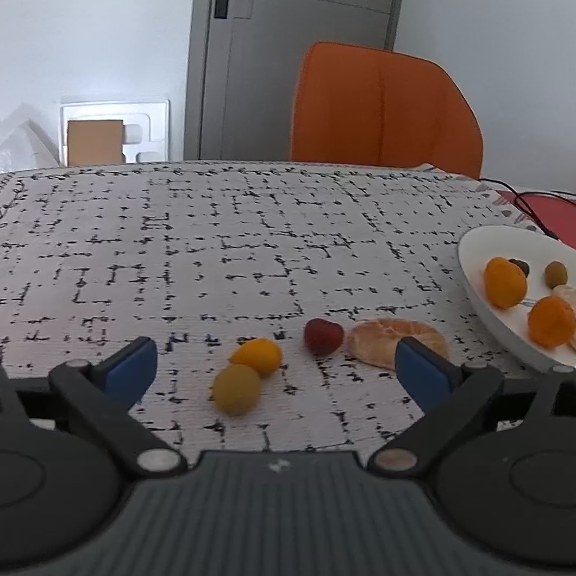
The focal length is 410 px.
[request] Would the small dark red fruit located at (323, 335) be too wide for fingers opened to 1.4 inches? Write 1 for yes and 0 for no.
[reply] 0
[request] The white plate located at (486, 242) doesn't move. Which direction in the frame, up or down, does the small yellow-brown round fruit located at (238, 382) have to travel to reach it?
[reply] Up
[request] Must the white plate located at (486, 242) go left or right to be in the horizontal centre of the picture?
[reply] Left
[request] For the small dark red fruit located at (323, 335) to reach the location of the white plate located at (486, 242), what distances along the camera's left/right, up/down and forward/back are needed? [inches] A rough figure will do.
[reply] Right: 7 inches, then up: 2 inches, then forward: 4 inches
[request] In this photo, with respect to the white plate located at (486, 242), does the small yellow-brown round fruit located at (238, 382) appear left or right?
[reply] Left
